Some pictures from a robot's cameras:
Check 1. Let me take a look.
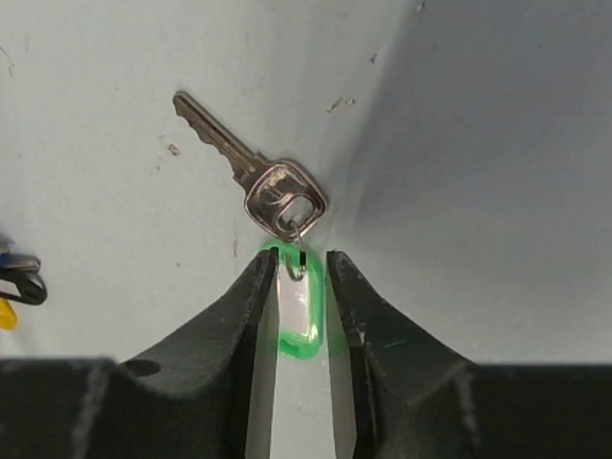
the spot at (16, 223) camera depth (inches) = 9
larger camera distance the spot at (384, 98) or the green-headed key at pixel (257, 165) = green-headed key at pixel (257, 165)
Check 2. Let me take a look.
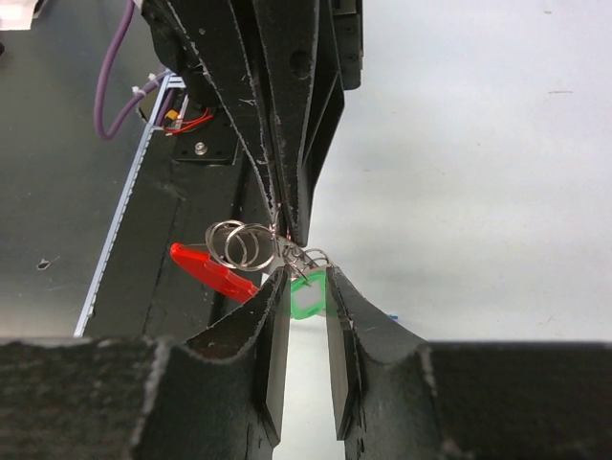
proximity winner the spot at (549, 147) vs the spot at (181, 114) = spot at (549, 147)
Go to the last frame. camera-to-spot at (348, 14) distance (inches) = 6
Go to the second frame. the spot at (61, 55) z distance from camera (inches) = 21
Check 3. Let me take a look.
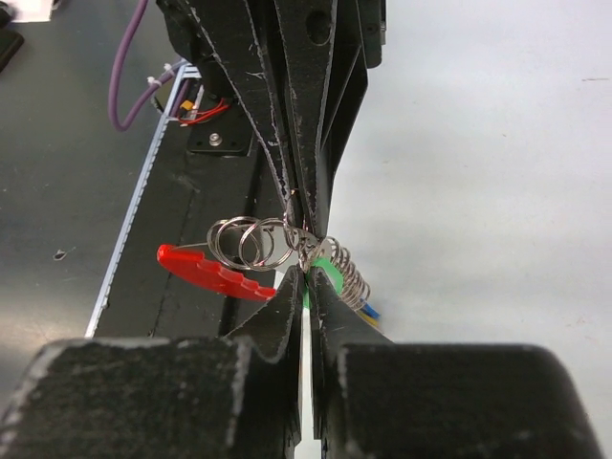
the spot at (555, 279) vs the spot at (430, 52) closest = spot at (555, 279)
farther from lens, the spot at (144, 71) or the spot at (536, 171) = spot at (144, 71)
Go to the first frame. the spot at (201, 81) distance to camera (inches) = 6
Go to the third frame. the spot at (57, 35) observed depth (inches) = 21
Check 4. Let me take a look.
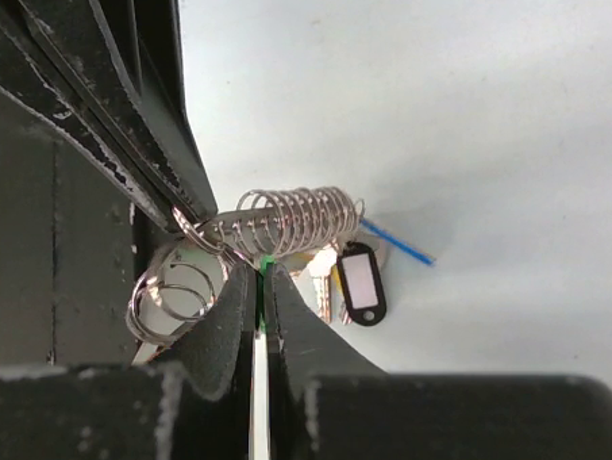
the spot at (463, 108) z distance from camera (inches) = 12
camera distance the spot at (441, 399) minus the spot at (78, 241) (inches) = -12
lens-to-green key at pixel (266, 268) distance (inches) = 5
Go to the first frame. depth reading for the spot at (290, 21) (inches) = 5
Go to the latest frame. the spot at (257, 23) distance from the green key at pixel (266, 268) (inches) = 10
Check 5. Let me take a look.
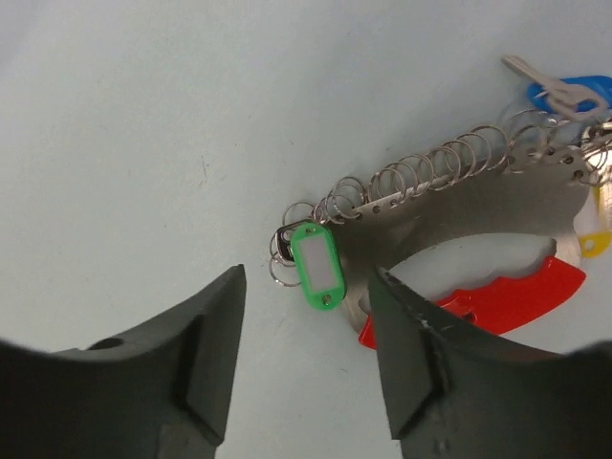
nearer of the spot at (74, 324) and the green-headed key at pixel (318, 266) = green-headed key at pixel (318, 266)
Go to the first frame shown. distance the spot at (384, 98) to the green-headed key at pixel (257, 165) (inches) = 2
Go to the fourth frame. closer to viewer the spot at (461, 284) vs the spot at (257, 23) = spot at (461, 284)
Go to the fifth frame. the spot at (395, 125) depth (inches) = 8
